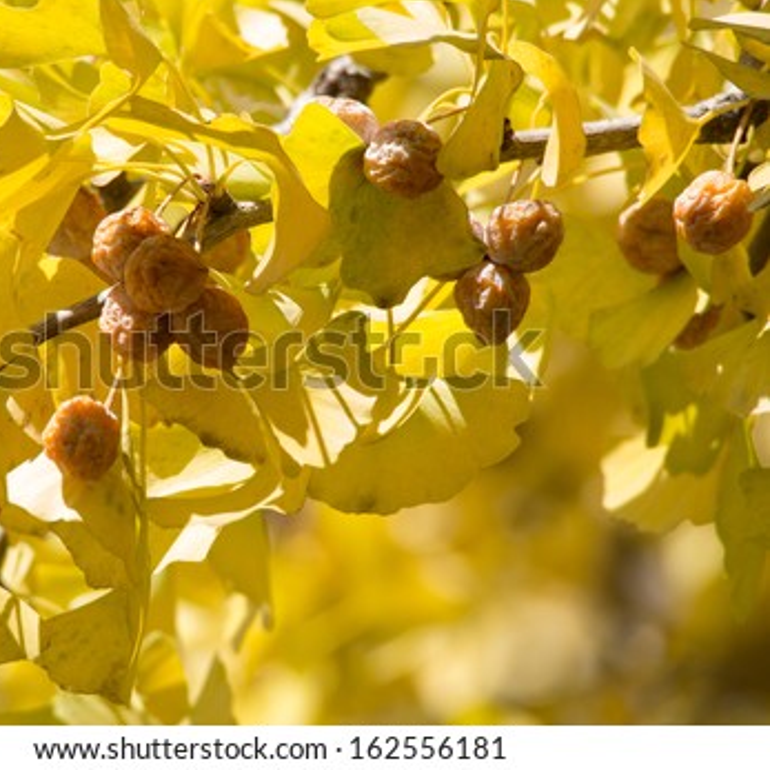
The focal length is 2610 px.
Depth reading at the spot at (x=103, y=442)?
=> 79.4 cm
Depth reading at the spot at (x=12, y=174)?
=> 75.4 cm
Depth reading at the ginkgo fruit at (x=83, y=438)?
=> 79.2 cm
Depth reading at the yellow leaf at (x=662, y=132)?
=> 79.7 cm
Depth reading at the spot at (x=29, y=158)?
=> 74.8 cm
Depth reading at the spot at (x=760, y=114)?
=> 84.4 cm
